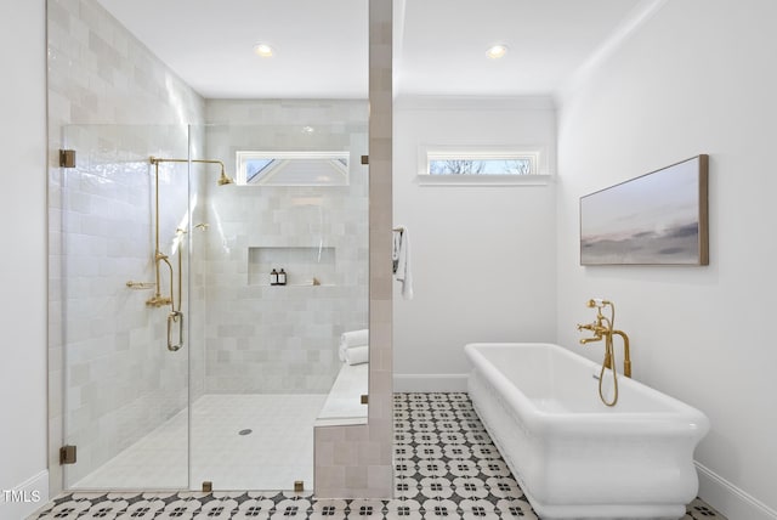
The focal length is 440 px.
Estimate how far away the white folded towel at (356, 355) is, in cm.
222.7
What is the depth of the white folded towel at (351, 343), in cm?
224.0
